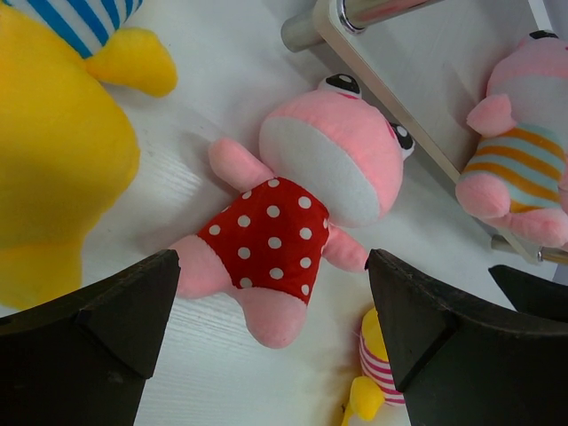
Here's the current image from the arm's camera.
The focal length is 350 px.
Q1. Is the blue-striped shirt at [85, 22] closer to the image's left edge than to its right edge?
A1. Yes

Q2. The blue-striped shirt at [85, 22] sits toward which compass direction, east or west, if this photo was taken with the camera level and looking south?
A2. East

